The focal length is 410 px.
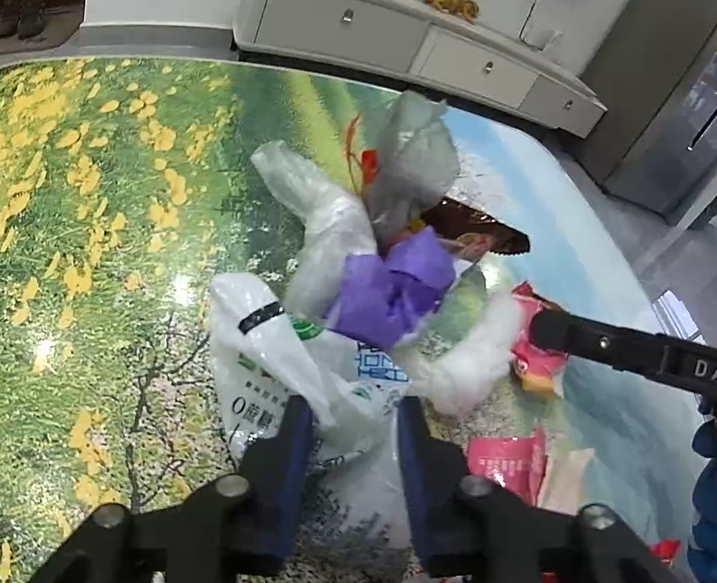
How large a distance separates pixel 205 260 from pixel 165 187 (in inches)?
2.13

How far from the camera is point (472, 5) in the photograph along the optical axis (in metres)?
1.325

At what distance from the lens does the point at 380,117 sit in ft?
1.044

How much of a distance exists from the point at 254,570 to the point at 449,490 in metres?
0.043

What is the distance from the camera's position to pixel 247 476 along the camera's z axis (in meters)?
0.083

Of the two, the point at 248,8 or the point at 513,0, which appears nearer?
the point at 248,8

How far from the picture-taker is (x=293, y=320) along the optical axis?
0.133 meters

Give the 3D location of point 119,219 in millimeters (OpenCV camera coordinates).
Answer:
(-114, -35, 171)

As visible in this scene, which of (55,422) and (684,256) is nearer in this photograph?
(55,422)

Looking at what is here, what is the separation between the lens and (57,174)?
17.1cm

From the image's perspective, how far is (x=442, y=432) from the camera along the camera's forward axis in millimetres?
164

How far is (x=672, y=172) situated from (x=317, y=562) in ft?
8.833

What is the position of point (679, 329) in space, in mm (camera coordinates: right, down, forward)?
(1381, 154, 1377)

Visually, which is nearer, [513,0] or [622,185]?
[513,0]

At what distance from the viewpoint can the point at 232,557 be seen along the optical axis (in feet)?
0.198

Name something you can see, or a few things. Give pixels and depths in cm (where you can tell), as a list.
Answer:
- crumpled purple wrapper (394, 291): 15.4 cm
- white low cabinet (415, 35): 126.1 cm
- white plastic bag (280, 364): 12.2 cm
- dark brown snack packet (481, 231): 22.4 cm
- grey film bag (415, 156)
- clear plastic bag (321, 211)

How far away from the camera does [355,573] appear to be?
0.118 meters

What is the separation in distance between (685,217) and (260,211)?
10.401 feet
